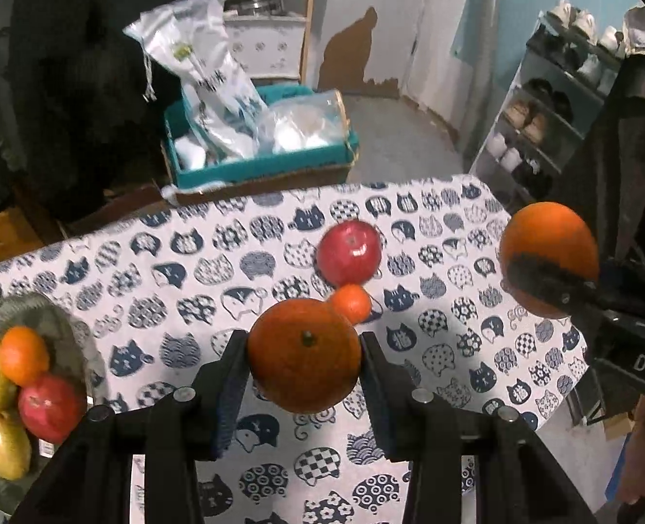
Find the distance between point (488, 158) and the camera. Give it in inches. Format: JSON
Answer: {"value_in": 42.6}
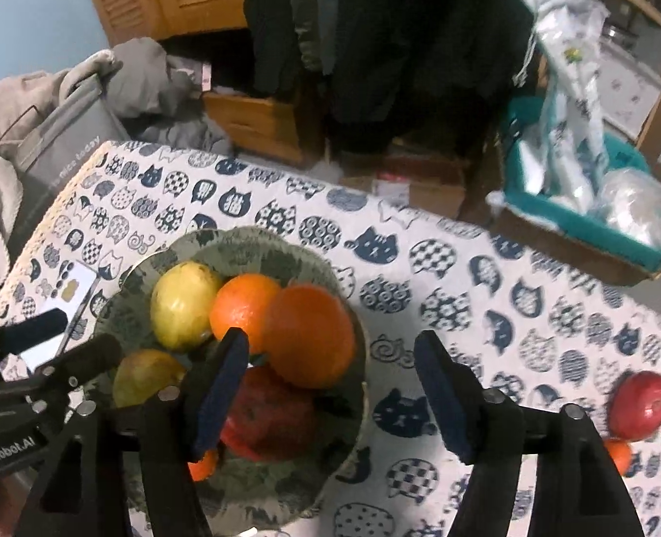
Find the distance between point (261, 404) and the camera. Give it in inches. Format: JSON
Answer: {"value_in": 6.5}
